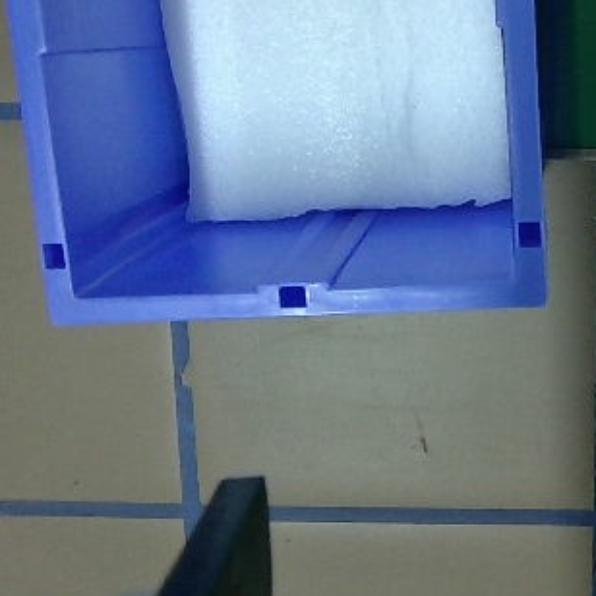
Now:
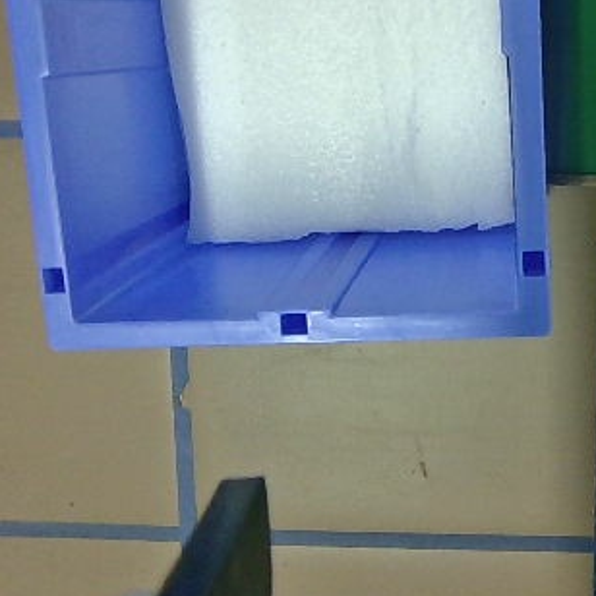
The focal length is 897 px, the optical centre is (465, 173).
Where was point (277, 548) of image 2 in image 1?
[279, 527]
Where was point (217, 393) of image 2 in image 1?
[219, 371]
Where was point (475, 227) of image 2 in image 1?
[472, 203]
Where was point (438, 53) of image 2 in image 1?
[433, 29]
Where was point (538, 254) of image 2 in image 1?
[534, 225]
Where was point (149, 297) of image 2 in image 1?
[150, 272]
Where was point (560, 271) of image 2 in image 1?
[557, 245]
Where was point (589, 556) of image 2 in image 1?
[588, 529]
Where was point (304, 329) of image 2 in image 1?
[303, 302]
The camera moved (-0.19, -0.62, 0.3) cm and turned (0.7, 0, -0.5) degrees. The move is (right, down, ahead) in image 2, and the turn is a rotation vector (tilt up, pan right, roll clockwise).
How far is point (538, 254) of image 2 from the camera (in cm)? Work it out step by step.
In image 1: (534, 225)
Lens distortion: small
Corrected for the turn = (534, 225) rotated by (-0.7, 0, 0.5) degrees = (534, 237)
Shift in y = 237 - 254 = -17 px
Pixels from centre = 237 - 173 = 64 px
Depth = (focal length × move down - pixels from centre × move ahead) / shift = (897 × (-0.62) - 64 × 0.3) / (-17) = (-556.14 - 19.2) / (-17) = -575.34 / (-17) = 33.8 cm
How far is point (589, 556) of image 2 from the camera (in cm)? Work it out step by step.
In image 1: (588, 529)
Lens distortion: small
Corrected for the turn = (588, 529) rotated by (-0.7, 0, 0.5) degrees = (585, 543)
Shift in y = 543 - 556 = -13 px
Pixels from centre = 543 - 173 = 370 px
Depth = (focal length × move down - pixels from centre × move ahead) / shift = (897 × (-0.62) - 370 × 0.3) / (-13) = (-556.14 - 111) / (-13) = -667.14 / (-13) = 51.3 cm
